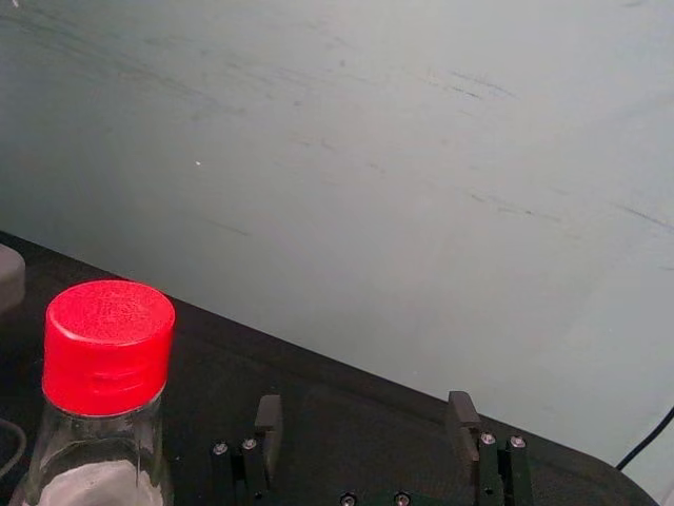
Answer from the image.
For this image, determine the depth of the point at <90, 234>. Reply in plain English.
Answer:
Maybe 0.748 m.
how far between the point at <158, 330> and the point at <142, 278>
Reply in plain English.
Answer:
~0.730 m
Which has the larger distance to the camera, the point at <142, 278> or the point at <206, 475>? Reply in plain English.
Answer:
The point at <142, 278>, by depth.
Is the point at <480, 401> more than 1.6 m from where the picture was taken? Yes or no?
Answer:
no
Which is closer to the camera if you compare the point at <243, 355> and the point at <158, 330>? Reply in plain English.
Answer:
Pretty sure it's the point at <158, 330>.
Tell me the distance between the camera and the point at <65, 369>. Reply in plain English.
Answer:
Roughly 0.097 m.
